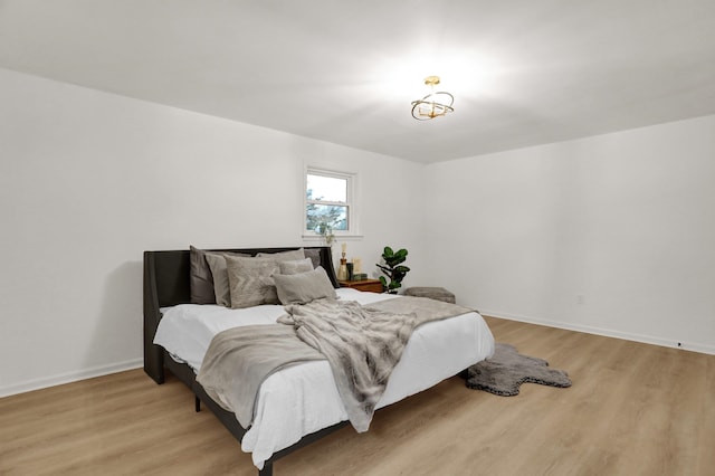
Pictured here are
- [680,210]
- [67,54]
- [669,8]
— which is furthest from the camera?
[680,210]

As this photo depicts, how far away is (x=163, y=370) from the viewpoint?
293 centimetres

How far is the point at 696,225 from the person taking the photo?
3822mm

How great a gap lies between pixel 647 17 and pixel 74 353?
463 cm

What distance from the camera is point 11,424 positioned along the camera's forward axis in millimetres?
2270

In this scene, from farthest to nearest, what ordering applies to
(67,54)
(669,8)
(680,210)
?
(680,210) → (67,54) → (669,8)

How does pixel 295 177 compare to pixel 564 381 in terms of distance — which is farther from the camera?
pixel 295 177

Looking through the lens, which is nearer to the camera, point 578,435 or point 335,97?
point 578,435

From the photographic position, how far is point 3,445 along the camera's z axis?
6.69 ft

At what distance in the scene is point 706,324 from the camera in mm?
3748

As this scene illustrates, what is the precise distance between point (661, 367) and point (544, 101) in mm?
2673

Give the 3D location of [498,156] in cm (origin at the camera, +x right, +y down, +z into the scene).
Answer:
(209, -120, 534)

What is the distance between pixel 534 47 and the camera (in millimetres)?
2346

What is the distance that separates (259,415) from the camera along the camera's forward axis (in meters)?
1.58

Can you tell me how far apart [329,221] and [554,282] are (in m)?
3.11

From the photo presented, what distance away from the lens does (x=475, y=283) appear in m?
5.60

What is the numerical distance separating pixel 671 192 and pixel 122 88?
5.55 meters

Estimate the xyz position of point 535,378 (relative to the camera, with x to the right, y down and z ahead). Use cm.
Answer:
(147, 115, 297)

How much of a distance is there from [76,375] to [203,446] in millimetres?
1725

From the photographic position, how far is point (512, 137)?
4586mm

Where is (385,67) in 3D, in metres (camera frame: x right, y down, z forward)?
(0.21, -1.25, 2.65)

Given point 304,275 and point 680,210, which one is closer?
point 304,275

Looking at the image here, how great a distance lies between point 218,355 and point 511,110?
3.36 meters
